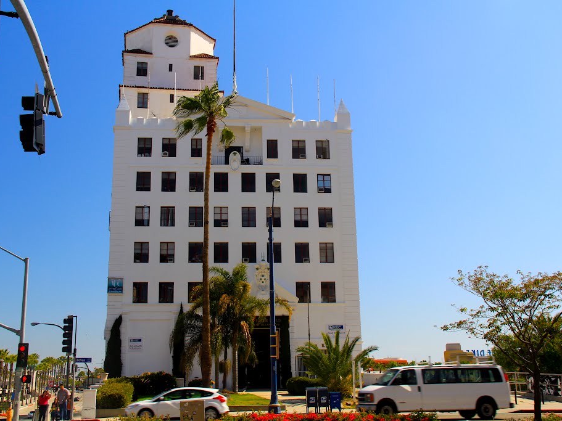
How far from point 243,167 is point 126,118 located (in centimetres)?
1028

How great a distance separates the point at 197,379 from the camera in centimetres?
3886

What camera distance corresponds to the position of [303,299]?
45.0 m

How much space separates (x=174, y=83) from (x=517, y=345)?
3894 centimetres

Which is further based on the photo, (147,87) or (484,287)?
(147,87)

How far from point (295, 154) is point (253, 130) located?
4081 millimetres

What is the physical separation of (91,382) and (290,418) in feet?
172

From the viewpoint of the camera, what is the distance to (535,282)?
73.6ft

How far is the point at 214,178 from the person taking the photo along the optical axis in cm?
4724

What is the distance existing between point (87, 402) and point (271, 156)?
26390 mm

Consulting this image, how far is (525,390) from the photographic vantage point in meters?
37.2

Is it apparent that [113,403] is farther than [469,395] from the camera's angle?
Yes

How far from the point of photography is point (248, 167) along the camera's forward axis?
47.6 m

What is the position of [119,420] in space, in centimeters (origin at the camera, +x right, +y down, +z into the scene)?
(-514, 669, 1875)

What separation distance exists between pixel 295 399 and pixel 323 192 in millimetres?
19777

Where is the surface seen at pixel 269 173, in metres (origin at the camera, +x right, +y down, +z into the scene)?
(-0.96, -3.00, 47.90)

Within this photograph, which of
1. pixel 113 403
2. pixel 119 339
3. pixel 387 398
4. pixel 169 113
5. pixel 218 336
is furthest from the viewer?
pixel 169 113

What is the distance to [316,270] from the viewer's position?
45788mm

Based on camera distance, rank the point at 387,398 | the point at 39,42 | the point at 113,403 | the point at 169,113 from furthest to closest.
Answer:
the point at 169,113 → the point at 113,403 → the point at 387,398 → the point at 39,42

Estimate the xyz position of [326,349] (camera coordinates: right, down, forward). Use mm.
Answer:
(2769, 8553, 36506)

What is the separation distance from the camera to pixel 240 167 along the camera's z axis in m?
47.5

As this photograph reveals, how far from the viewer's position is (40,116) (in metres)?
9.69

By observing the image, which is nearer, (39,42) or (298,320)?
(39,42)
